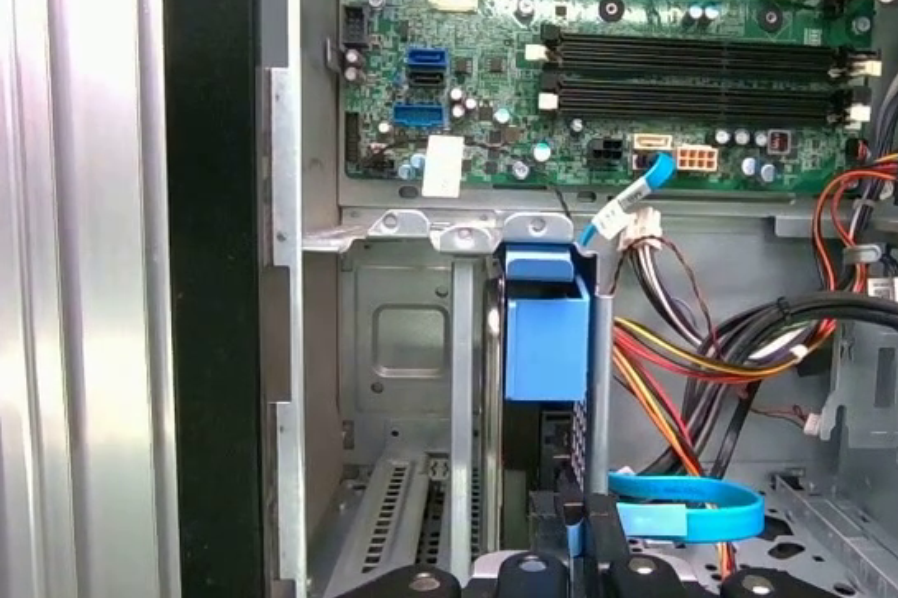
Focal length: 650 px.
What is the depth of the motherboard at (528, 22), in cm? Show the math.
True span: about 24.2 cm
Edges: (343, 19), (870, 30)
Apparent span = sqrt((870 - 343)^2 + (30 - 19)^2) = 527 px
Distance from the camera = focal length * true span / apparent span = 650 * 24.2 / 527 = 29.8 cm
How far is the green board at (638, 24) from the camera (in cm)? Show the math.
True span: about 23.2 cm
Edges: (366, 24), (869, 24)
Apparent span = 869 - 366 = 503 px
Distance from the camera = focal length * true span / apparent span = 650 * 23.2 / 503 = 30.0 cm
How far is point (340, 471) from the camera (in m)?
0.301
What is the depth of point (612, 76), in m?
0.295
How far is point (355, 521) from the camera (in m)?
0.252
